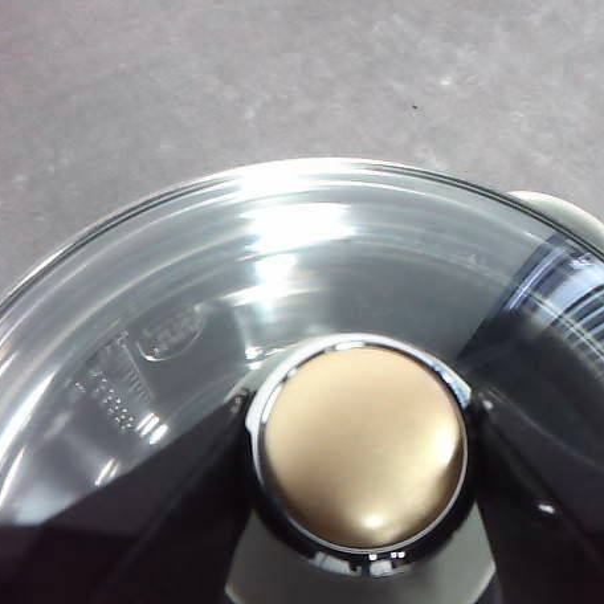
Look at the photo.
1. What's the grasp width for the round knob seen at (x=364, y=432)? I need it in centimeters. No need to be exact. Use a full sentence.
From the image, the width of the round knob seen at (x=364, y=432) is estimated at 4 cm.
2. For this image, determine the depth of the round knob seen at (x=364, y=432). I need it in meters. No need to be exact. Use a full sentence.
From where the picture was taken, the round knob seen at (x=364, y=432) is about 0.11 m away.
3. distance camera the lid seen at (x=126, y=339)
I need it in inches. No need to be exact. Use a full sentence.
The z-distance from the camera to the lid seen at (x=126, y=339) is 7 in.
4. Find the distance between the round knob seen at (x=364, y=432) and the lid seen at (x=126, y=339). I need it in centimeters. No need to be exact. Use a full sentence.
The distance separating the round knob seen at (x=364, y=432) and the lid seen at (x=126, y=339) is roughly 10 cm.
